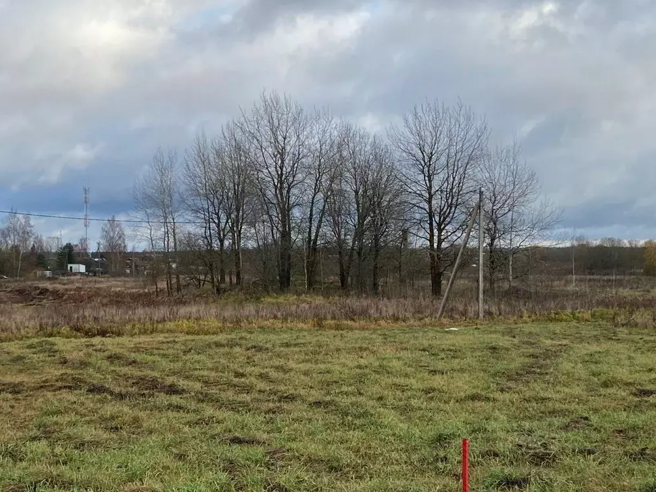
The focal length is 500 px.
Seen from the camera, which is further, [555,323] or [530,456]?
[555,323]

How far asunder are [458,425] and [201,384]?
15.0 feet

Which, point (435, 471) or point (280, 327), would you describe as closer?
point (435, 471)

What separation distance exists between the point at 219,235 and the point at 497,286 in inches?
717

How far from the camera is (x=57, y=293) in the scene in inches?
1435

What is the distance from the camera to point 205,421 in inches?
245

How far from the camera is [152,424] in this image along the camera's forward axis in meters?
6.10

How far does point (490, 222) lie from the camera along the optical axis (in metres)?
28.4

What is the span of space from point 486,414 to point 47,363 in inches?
350

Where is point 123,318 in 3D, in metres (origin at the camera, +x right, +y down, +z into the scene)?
(-6.78, 2.39, 16.58)

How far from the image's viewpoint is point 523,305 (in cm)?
1999

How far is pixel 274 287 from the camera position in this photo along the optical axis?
33.6 m

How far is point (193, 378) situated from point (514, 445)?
5.85m

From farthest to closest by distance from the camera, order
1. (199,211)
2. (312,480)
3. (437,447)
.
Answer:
(199,211)
(437,447)
(312,480)

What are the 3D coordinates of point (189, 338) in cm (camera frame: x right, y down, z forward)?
(-380, 255, 1372)

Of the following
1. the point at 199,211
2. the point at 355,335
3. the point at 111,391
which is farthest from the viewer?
the point at 199,211

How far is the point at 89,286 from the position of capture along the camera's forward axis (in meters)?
45.0

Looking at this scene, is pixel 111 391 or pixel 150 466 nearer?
pixel 150 466

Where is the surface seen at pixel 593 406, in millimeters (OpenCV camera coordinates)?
(3520, 2129, 6627)

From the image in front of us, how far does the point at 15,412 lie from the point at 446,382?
6.35 meters

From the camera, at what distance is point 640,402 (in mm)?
6780

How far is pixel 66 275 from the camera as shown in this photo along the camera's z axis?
66263mm

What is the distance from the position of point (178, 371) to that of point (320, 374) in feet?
9.11
